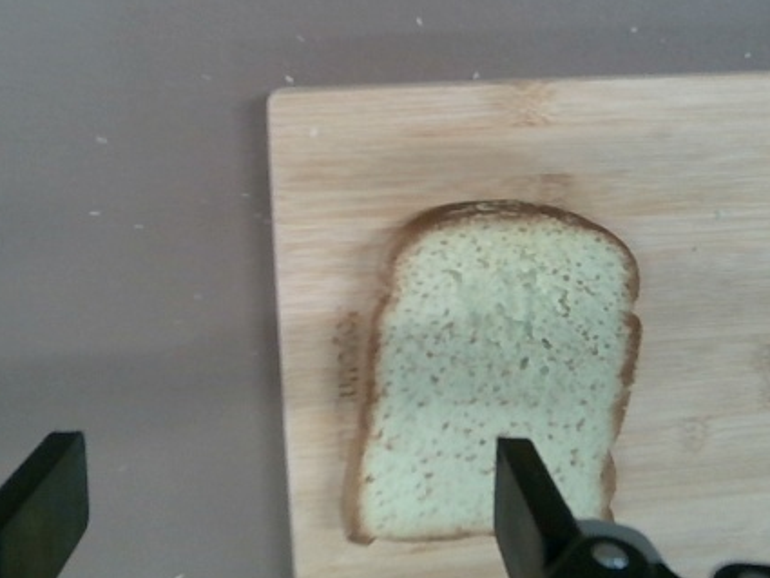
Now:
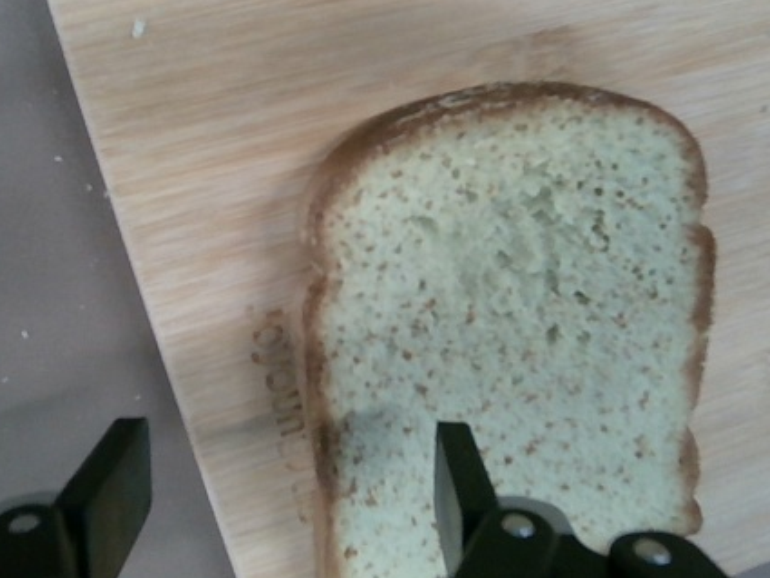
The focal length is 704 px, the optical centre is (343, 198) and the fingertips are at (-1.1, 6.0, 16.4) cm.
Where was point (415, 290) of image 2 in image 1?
[442, 315]
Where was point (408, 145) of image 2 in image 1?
[453, 227]
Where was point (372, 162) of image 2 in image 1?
[430, 232]
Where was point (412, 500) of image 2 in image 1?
[415, 453]
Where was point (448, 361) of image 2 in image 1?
[454, 364]
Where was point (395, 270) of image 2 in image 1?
[432, 300]
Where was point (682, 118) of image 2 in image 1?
[632, 243]
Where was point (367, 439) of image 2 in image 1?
[395, 403]
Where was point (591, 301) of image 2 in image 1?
[552, 347]
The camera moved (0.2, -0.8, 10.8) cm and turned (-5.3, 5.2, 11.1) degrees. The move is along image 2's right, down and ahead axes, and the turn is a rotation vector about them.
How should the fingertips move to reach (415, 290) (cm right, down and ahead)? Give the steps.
Match in image 1: (442, 315)
Lens distortion: small
Without the rotation = (442, 315) rotated by (5.3, -5.2, -11.1) degrees = (391, 234)
Disparity in y = 234 − 290 = -56 px
Pixels from centre = 234 − 198 = 36 px
Depth = (focal length × move down − pixels from centre × move ahead) / disparity = (704 × (-0.8) − 36 × 10.8) / (-56) = (-563.2 − 388.8) / (-56) = -952 / (-56) = 17.0 cm
Right of the camera = (x − centre x) × depth / focal length = (415 − 343) × 17.0 / 704 = 1.7 cm
Down from the camera = (y − centre y) × depth / focal length = (290 − 198) × 17.0 / 704 = 2.2 cm
Offset = (right, down, depth) − fingertips = (1.7, 2.2, 17.0) − (-1.1, 6.0, 16.4) = (2.8, -3.8, 0.6) cm
Would the fingertips close on that exact spot? no
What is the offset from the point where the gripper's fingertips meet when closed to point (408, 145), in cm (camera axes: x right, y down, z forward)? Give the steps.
Match in image 1: (453, 227)
Lens distortion: small
Without the rotation = (453, 227) rotated by (5.3, -5.2, -11.1) degrees = (386, 147)
Disparity in x = 386 − 408 = -22 px
Pixels from centre = 386 − 343 = 43 px
Depth = (focal length × move right − pixels from centre × move ahead) / disparity = (704 × 0.2 − 43 × 10.8) / (-22) = (140.8 − 464.4) / (-22) = -323.6 / (-22) = 14.7 cm
Right of the camera = (x − centre x) × depth / focal length = (408 − 343) × 14.7 / 704 = 1.4 cm
Down from the camera = (y − centre y) × depth / focal length = (145 − 198) × 14.7 / 704 = -1.1 cm
Offset = (right, down, depth) − fingertips = (1.4, -1.1, 14.7) − (-1.1, 6.0, 16.4) = (2.5, -7.1, -1.7) cm
Would the fingertips close on that exact spot? no
